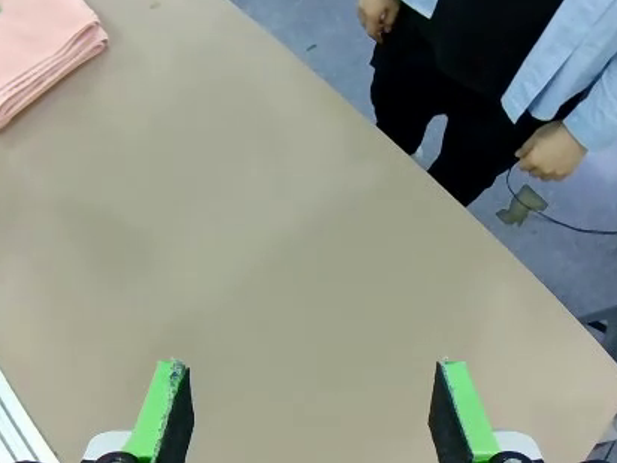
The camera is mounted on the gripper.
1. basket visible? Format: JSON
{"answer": false}
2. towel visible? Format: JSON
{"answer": true}
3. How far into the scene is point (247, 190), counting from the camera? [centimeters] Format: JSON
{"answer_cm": 69.5}
